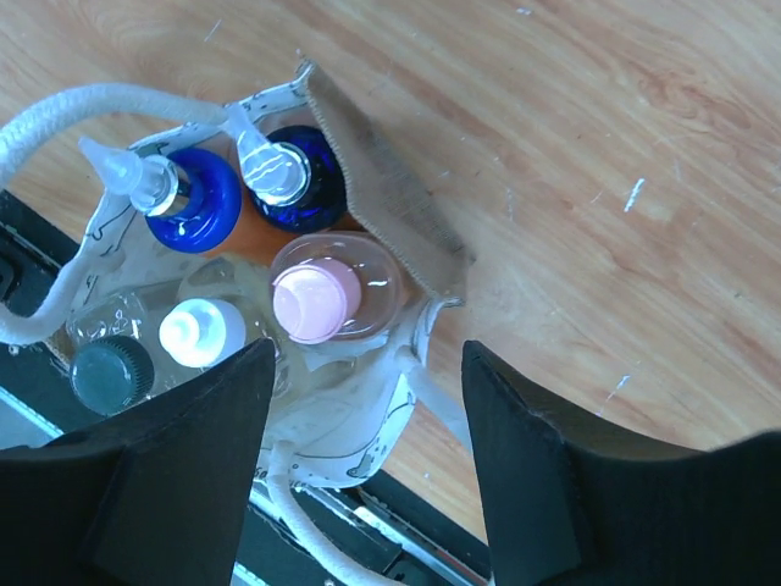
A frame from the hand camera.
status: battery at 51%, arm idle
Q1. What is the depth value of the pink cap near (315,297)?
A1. 17.4 cm

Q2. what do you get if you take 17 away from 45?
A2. 45 minus 17 is 28.

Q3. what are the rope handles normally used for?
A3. they're for holding and carrying the bag.

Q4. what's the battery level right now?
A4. 51%

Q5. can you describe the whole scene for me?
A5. an open bag with thick white rope handles is seen from above, packed with bottles that have different caps and pump tops. it's over a light wood-look surface with some scuff marks, and there's dark framing with metal strips along the lower left. two black gripper fingers reach in from the bottom edge.

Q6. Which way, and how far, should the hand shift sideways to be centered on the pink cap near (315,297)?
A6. 2.0 cm left

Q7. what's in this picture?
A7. a top-down view of a paper bag with rope handles holding several bottles, with dark gripper fingers at the bottom of the frame.

